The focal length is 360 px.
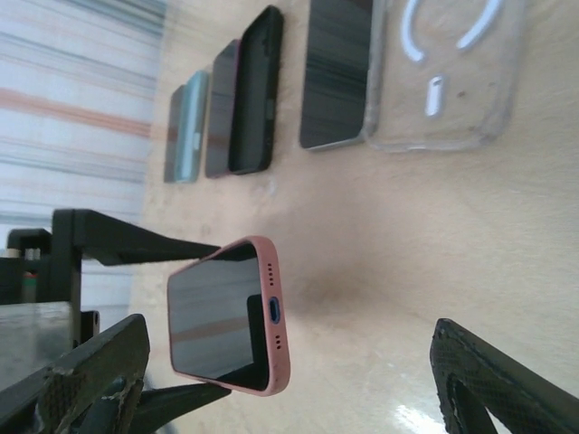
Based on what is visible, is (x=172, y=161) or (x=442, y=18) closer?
(x=442, y=18)

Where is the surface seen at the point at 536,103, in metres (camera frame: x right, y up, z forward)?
(0.098, 0.044, 0.140)

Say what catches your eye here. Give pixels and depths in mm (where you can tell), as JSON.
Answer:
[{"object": "clear case", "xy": [453, 72]}, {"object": "table", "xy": [426, 270], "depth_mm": 172}]

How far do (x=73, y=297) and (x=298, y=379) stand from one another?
0.155 m

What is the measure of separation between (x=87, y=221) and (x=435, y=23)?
200 mm

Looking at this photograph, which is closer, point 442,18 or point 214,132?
point 442,18

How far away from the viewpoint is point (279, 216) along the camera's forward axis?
0.289 metres

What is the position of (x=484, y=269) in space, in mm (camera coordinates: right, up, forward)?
(83, -23, 150)

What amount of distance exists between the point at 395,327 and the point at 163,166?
53.7 cm

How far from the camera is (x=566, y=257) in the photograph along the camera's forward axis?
12.6cm

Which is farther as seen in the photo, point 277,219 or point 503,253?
point 277,219

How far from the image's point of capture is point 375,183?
0.676 ft

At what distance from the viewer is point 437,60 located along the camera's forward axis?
0.589ft

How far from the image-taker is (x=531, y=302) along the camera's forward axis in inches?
5.28

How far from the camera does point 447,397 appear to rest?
0.088 meters

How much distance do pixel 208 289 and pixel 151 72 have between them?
74.2cm

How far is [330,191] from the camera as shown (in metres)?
0.239

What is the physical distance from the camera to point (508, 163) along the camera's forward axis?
14.6 cm
